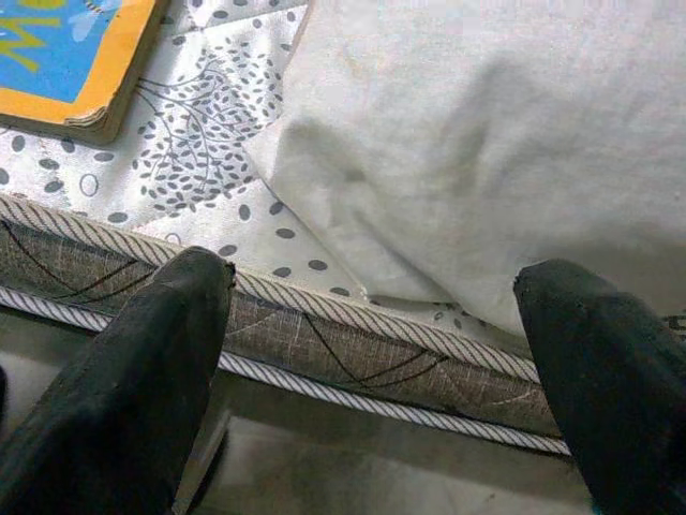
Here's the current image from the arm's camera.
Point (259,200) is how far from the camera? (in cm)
21.9 cm
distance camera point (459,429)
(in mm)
253 mm
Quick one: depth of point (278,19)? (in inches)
10.3 in
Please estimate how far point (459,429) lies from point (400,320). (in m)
0.098 m
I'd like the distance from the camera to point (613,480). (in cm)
6.9 cm
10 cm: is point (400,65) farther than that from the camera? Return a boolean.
true
